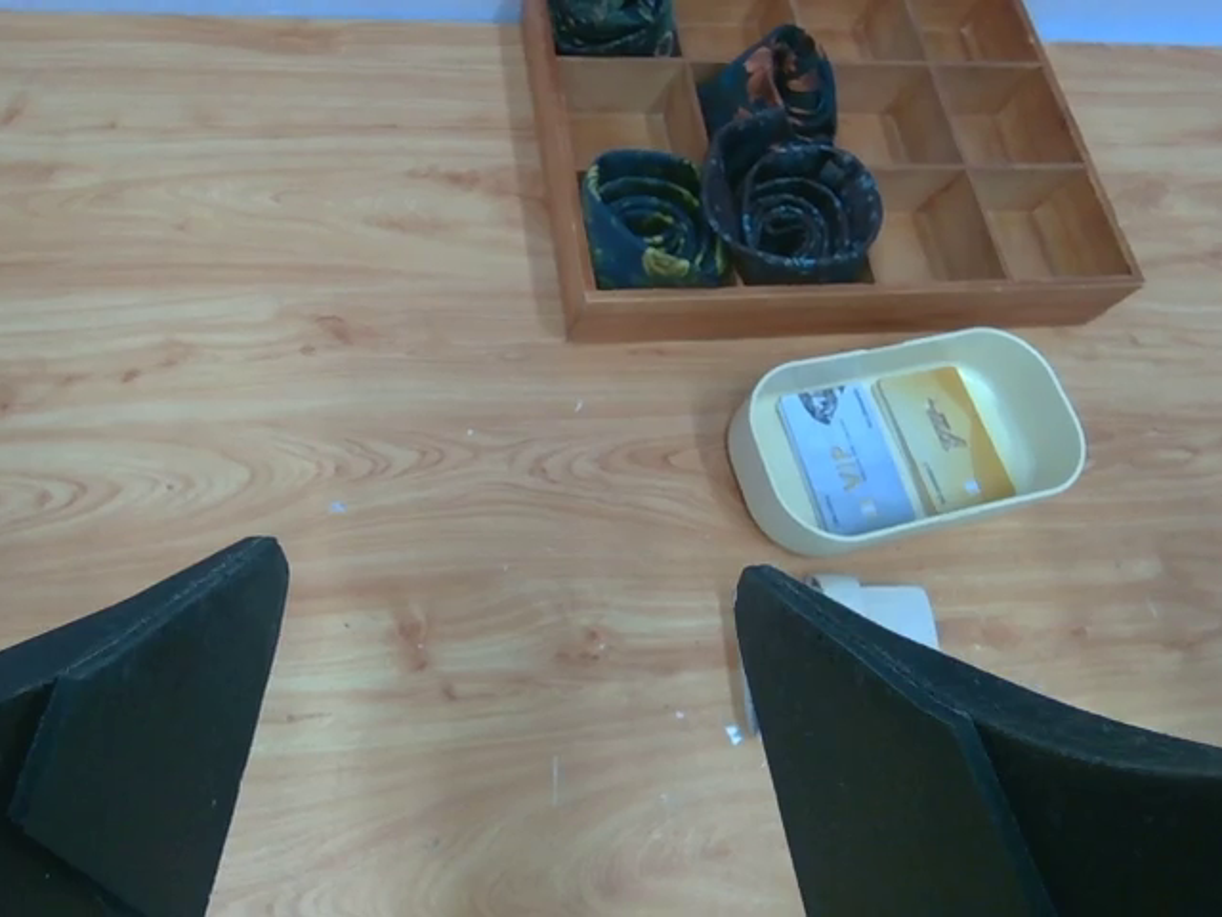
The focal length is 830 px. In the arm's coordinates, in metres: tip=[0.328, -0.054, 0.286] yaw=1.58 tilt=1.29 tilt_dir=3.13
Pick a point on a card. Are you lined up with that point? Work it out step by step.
Card: pixel (841, 440)
Going straight down, the gripper lands at: (447, 732)
Error right in the image ≈ 0.216 m
Error up in the image ≈ 0.166 m
Image right, in the arm's axes = (cos(yaw), sin(yaw)) = (cos(1.58), sin(1.58)) = (-0.009, 1.000)
Image up, in the arm's axes = (-sin(yaw), cos(yaw)) = (-1.000, -0.009)
Move = error right · image right + error up · image up = 0.216 · (-0.009, 1.000) + 0.166 · (-1.000, -0.009) = (-0.168, 0.215) m
New position = tip + move = (0.328, -0.054) + (-0.168, 0.215) = (0.160, 0.161) m
Distance to move = √((-0.168)² + 0.215²) = 0.273 m
Lined up (within 0.02 m)? 0.273 ≥ 0.02, so no
